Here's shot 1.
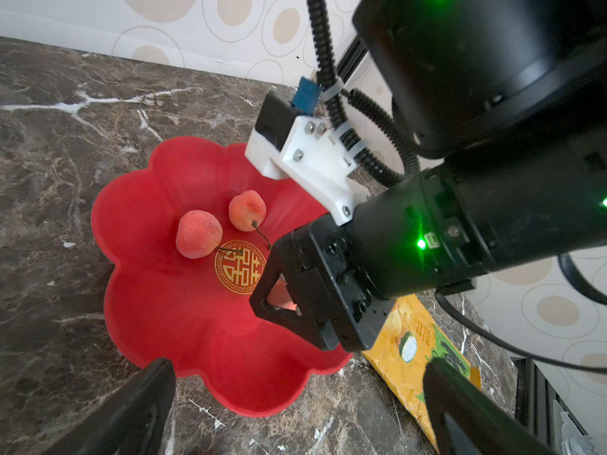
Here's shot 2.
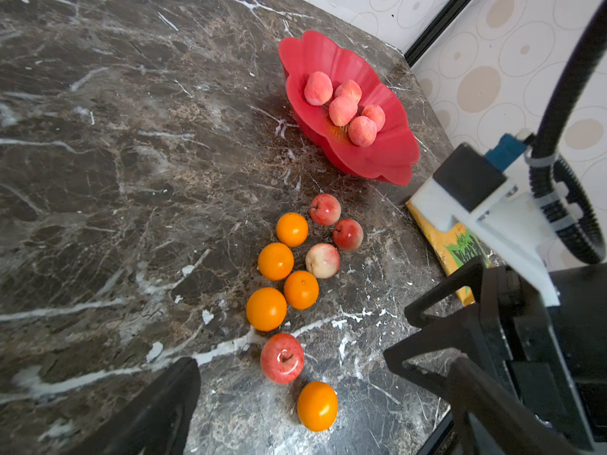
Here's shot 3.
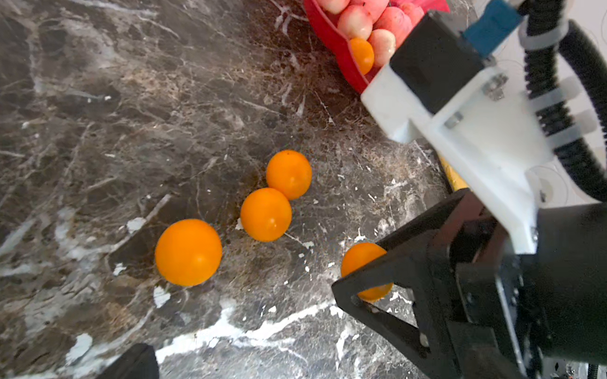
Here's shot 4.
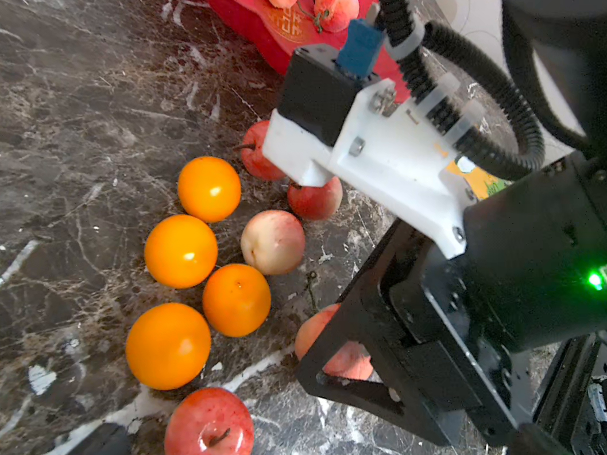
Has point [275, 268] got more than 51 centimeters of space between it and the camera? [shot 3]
no
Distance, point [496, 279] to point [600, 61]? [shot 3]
10.0 centimeters
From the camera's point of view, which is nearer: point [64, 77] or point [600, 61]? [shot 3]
point [600, 61]
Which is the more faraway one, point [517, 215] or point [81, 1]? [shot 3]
point [81, 1]
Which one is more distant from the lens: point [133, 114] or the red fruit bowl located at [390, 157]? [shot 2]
the red fruit bowl located at [390, 157]
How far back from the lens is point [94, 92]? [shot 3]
17.8 centimeters
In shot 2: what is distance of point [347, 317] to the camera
27.7 centimeters
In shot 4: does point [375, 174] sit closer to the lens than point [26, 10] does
yes
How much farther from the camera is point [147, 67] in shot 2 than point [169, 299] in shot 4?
8.6 centimeters
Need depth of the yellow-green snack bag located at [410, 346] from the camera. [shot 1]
32.6 centimeters
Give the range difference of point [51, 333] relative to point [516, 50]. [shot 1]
9.6 centimeters
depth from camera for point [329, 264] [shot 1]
13.1 centimeters
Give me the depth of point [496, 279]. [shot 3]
9.9 centimeters
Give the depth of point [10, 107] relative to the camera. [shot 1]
22.8 centimeters
